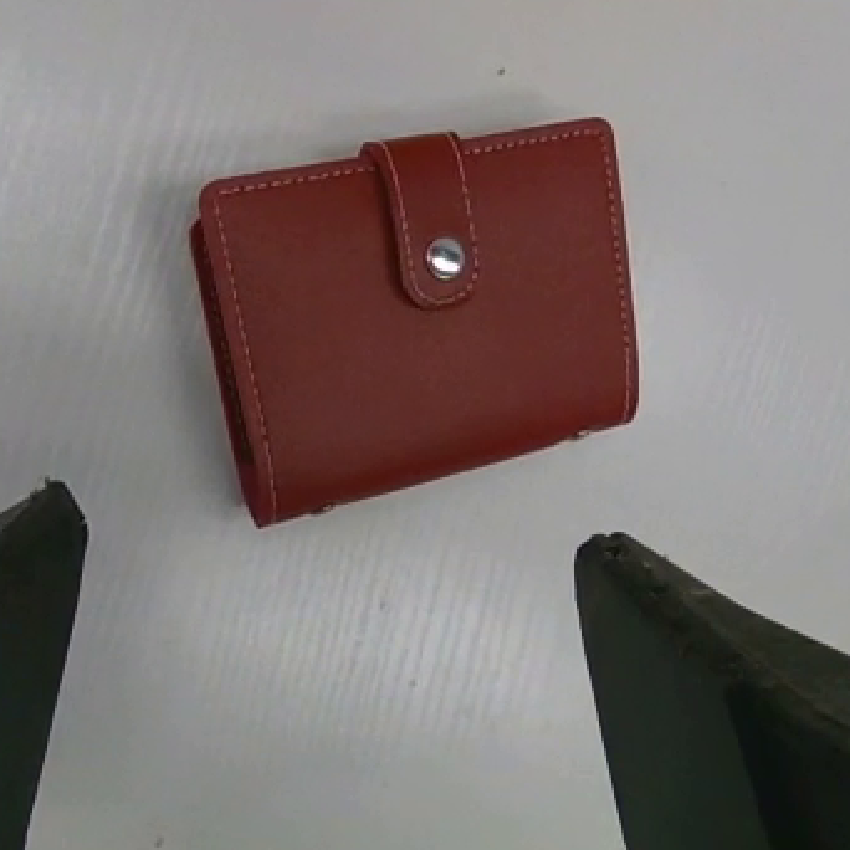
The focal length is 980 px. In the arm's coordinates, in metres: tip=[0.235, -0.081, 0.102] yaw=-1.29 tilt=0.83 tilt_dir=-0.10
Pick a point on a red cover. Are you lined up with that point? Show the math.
Red cover: pixel (379, 371)
Where the gripper would land if it went straight down: (199, 470)
Gap right in the image ≈ 0.037 m
Gap up in the image ≈ 0.024 m
Image right, in the arm's axes = (cos(yaw), sin(yaw)) = (cos(-1.29), sin(-1.29)) = (0.277, -0.961)
Image up, in the arm's axes = (-sin(yaw), cos(yaw)) = (0.961, 0.277)
Move = gap right × image right + gap up × image up = 0.037 × (0.277, -0.961) + 0.024 × (0.961, 0.277) = (0.033, -0.029) m
Target = tip + move = (0.235, -0.081) + (0.033, -0.029) = (0.268, -0.110) m
Distance to move = √(0.033² + (-0.029)²) = 0.044 m
Lined up (within 0.02 m)? 0.044 ≥ 0.02, so no
